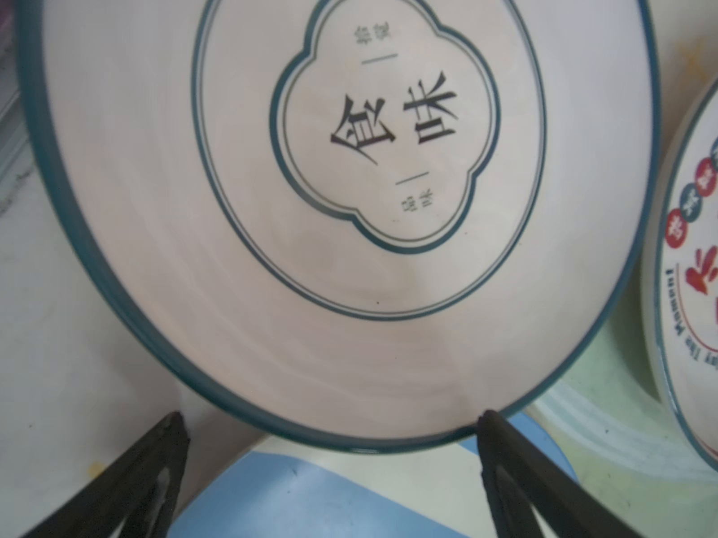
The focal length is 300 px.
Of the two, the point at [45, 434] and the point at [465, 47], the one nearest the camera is the point at [45, 434].
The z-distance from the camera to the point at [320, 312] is 4 in.
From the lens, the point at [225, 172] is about 3 in away.
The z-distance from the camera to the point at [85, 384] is 3 in.
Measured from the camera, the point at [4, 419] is 3 in away.
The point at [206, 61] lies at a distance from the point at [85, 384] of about 4 in.
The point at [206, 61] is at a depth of 3 in.
